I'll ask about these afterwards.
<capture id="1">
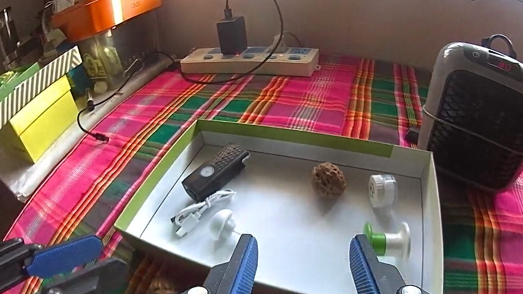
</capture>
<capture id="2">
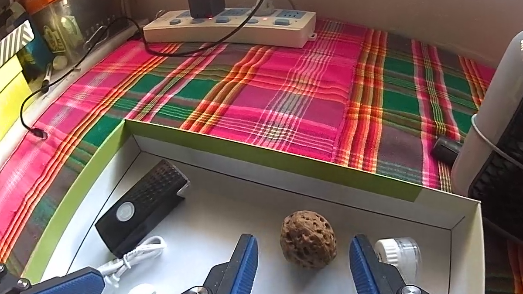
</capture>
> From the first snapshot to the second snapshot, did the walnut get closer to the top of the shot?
no
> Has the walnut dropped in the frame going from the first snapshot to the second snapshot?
yes
